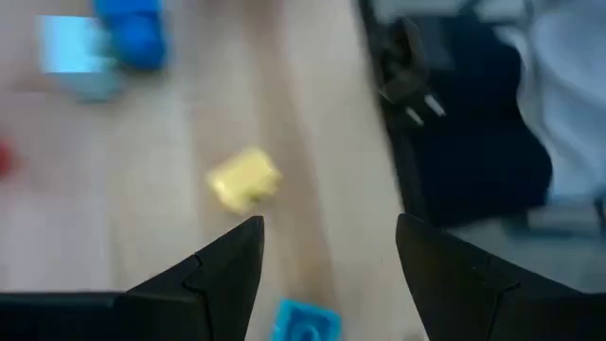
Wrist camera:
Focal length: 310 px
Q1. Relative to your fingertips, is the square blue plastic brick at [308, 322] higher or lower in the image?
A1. lower

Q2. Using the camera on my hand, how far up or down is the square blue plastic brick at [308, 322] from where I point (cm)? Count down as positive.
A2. 7

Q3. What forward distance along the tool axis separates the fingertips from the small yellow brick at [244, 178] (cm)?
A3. 5

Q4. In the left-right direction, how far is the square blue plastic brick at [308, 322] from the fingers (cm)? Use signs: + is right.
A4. -1

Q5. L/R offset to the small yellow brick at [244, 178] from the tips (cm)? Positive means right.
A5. -4

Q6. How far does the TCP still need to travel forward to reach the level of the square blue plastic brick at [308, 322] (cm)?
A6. 3

